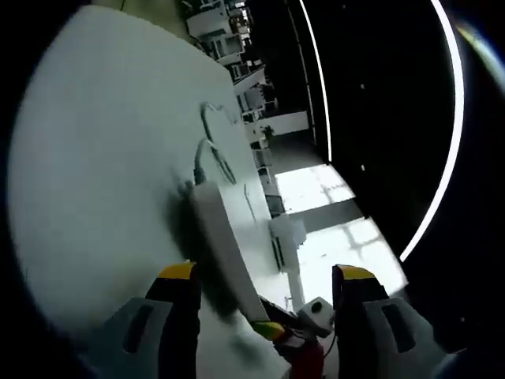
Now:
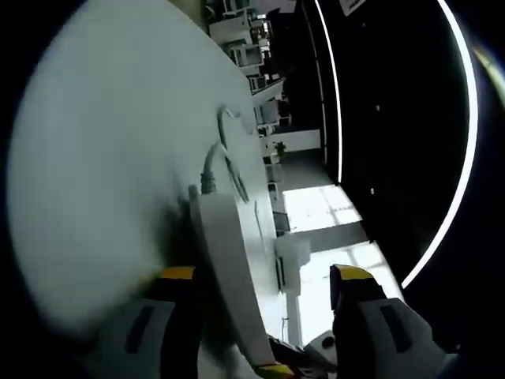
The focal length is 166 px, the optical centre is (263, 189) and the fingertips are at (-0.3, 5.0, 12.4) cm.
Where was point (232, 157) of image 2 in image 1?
[217, 146]
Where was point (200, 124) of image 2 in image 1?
[187, 122]
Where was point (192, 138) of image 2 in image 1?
[182, 135]
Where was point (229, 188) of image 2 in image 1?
[216, 174]
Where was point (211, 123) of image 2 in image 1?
[196, 119]
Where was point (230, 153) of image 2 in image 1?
[216, 143]
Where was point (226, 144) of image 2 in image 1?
[210, 135]
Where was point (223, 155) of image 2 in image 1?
[209, 147]
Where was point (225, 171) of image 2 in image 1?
[212, 160]
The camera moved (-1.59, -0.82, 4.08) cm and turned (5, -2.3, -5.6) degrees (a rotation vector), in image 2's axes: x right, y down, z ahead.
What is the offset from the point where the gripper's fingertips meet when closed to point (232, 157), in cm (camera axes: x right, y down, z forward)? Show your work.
Match in image 1: (217, 146)
Lens distortion: small
Without the rotation = (217, 146) rotated by (-5, 2.3, 5.6) degrees = (228, 158)
Shift in x = 228 - 232 = -4 px, too small to triangulate
Depth by eye ≈ 30.9 cm
Right of the camera ≈ -5.9 cm
Down from the camera ≈ -6.2 cm
From the fingertips = (right, down, depth) - fingertips = (-5.9, -6.2, 30.9) - (-0.3, 5.0, 12.4) = (-5.6, -11.2, 18.5) cm
Between the fingers? no
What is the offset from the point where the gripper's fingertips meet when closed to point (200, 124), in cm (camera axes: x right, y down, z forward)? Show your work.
Match in image 1: (187, 122)
Lens distortion: too large to triangulate
Depth by eye ≈ 17.5 cm
Right of the camera ≈ -7.5 cm
Down from the camera ≈ -7.7 cm
From the fingertips = (right, down, depth) - fingertips = (-7.5, -7.7, 17.5) - (-0.3, 5.0, 12.4) = (-7.2, -12.7, 5.1) cm
Between the fingers? no
